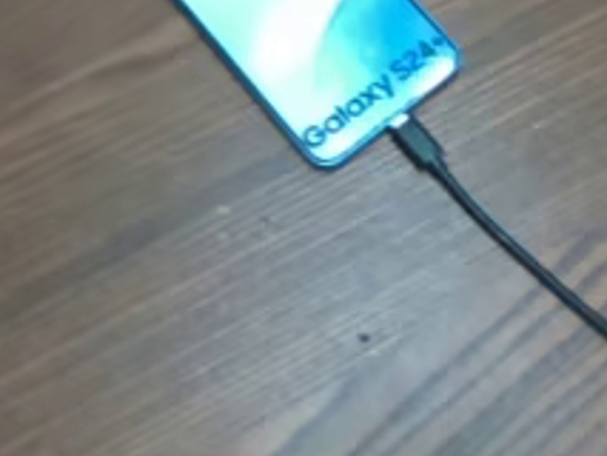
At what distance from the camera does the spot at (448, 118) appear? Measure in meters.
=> 0.370 meters.
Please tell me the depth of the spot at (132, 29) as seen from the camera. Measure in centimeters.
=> 38.9 centimeters.
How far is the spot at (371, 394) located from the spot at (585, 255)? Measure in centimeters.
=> 9.8 centimeters.
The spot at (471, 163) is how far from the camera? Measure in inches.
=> 14.4 inches.
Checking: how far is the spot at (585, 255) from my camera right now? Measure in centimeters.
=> 35.3 centimeters.
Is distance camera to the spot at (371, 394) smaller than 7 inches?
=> No.
